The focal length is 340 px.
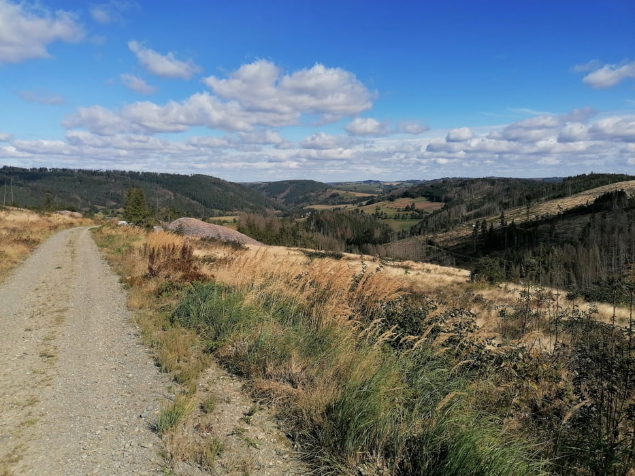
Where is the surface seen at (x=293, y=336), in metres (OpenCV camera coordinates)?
(-0.39, 1.64, 5.56)

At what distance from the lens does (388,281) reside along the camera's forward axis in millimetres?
6809

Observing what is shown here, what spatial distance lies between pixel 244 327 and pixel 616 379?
5.27 meters

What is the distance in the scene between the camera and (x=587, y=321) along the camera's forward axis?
6.52m

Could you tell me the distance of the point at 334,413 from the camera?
3664 millimetres

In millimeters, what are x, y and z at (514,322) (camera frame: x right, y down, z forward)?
(5754, 2479, 9844)

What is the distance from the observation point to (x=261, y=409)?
13.7 feet

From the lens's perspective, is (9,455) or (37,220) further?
(37,220)

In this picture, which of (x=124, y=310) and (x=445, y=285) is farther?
(x=445, y=285)

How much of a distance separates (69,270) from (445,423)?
1432cm

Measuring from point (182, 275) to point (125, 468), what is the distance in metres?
7.50

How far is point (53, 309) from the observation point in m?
7.85

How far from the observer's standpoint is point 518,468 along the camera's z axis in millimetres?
2760

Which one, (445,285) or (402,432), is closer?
(402,432)

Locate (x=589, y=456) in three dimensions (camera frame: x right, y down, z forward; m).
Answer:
(2.44, 1.97, 3.03)

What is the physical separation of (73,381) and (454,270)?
3605 cm

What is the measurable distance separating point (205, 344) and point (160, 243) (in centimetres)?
915

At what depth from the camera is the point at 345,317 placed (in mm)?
5832

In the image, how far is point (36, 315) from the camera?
24.3ft

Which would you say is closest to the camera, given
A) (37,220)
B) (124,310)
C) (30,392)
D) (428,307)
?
(30,392)

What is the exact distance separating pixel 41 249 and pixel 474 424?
74.8 feet

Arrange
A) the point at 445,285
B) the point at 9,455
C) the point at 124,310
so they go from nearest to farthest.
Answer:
the point at 9,455
the point at 124,310
the point at 445,285

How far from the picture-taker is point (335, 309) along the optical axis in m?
6.09
